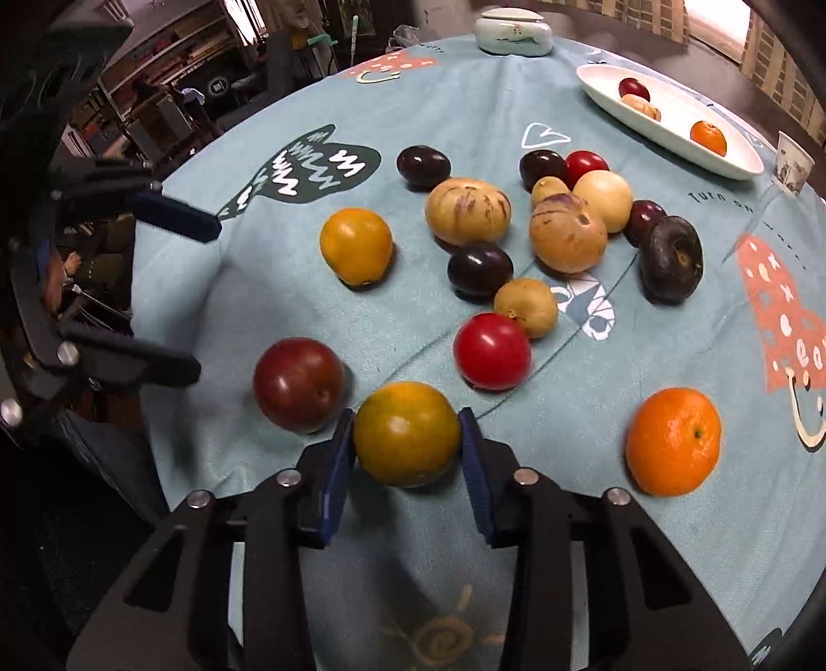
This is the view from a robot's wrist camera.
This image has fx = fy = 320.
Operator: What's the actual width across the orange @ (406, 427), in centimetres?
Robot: I'd put it at 3.6 centimetres.
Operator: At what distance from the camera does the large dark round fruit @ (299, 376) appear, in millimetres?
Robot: Looks like 115 millimetres.
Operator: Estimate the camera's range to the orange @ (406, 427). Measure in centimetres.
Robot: I'd say 9.5 centimetres.
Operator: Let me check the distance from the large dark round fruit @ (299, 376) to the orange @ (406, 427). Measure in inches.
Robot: 1.8 inches or so.
